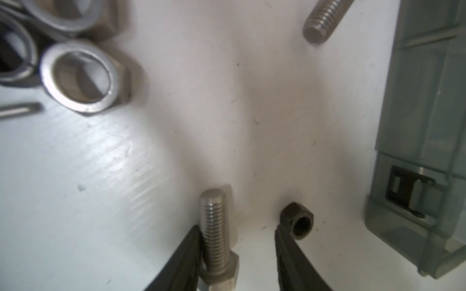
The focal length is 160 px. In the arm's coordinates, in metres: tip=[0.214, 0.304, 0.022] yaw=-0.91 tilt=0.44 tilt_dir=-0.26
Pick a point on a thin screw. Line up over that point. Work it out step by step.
Thin screw: at (212, 205)
Going straight down, the gripper lands at: (230, 219)
Gap right in the image ≈ -0.013 m
Gap up in the image ≈ 0.020 m
Image right, in the arm's axes = (cos(yaw), sin(yaw)) = (cos(-0.91), sin(-0.91)) = (0.614, -0.790)
Image up, in the arm's axes = (-sin(yaw), cos(yaw)) = (0.790, 0.614)
Move = gap right * image right + gap up * image up = -0.013 * (0.614, -0.790) + 0.020 * (0.790, 0.614) = (0.008, 0.023) m
Goal = tip + move = (0.214, 0.304) + (0.008, 0.023) = (0.222, 0.327) m
Length of the move = sqrt(0.008^2 + 0.023^2) = 0.024 m
Lined up to begin with (within 0.02 m)? 0.024 >= 0.02, so no
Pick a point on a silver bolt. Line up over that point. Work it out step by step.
Silver bolt: at (329, 11)
Going straight down, the gripper lands at: (230, 219)
Gap right in the image ≈ 0.050 m
Gap up in the image ≈ 0.113 m
Image right, in the arm's axes = (cos(yaw), sin(yaw)) = (cos(-0.91), sin(-0.91)) = (0.614, -0.790)
Image up, in the arm's axes = (-sin(yaw), cos(yaw)) = (0.790, 0.614)
Move = gap right * image right + gap up * image up = 0.050 * (0.614, -0.790) + 0.113 * (0.790, 0.614) = (0.120, 0.030) m
Goal = tip + move = (0.214, 0.304) + (0.120, 0.030) = (0.334, 0.334) m
Length of the move = sqrt(0.120^2 + 0.030^2) = 0.124 m
Lined up to begin with (within 0.02 m)? 0.124 >= 0.02, so no
